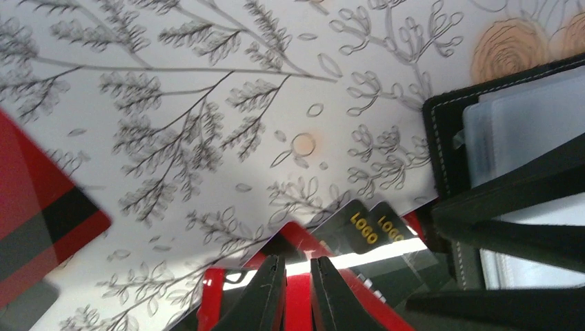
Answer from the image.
depth of the spot at pixel (x=359, y=232)
(Unit: centimetres) Number only. 12.2
Let me check the distance from the spot at pixel (x=359, y=232) to the spot at pixel (x=85, y=314). (Unit: centimetres) Number only. 10.8
Between the spot at pixel (x=34, y=203) and the spot at pixel (x=536, y=247), how far is it in centimetres? Number only. 17.4
Estimate the distance between the camera and the spot at pixel (x=102, y=287). (Unit: centimetres) Number only. 10.8
Please tell me the depth of the spot at pixel (x=27, y=152) as seen from the camera. (Unit: centimetres) Number only. 9.5
Kindly provide the distance between the spot at pixel (x=27, y=152) and the spot at pixel (x=21, y=267). (Unit: centimetres) Number only. 4.0
How far is the spot at pixel (x=21, y=267) from me, looking through this camera in centimetres? Number only. 10.0
Quick one: depth of the spot at pixel (x=85, y=314) in centimetres? Number only. 10.8
